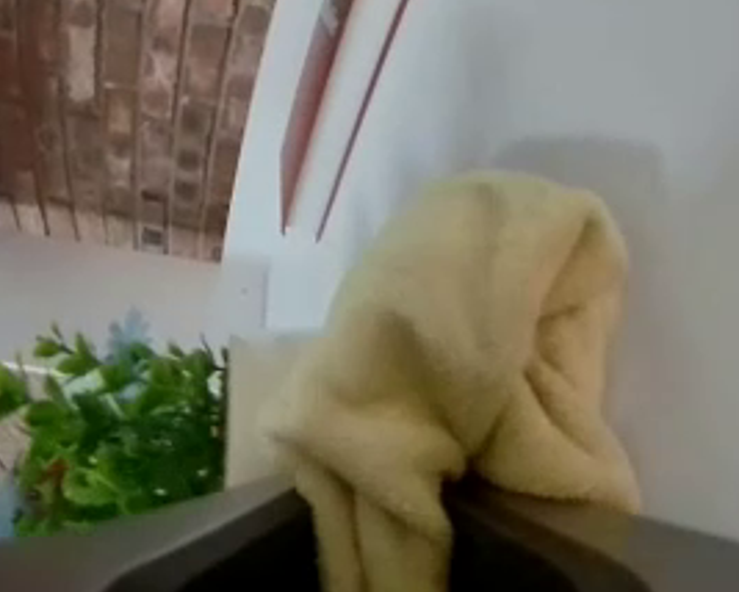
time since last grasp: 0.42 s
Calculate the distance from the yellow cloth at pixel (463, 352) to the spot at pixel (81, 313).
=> 66.3 centimetres
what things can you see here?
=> yellow cloth, green plant, brick wall, white wall, dark gripper
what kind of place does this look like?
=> it looks like an indoor spot with a plain white wall and some exposed brick.
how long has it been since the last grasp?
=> it's been 0.42 s since the last grasp.
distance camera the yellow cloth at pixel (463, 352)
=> 9.4 centimetres
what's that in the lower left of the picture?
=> it's a leafy green plant.
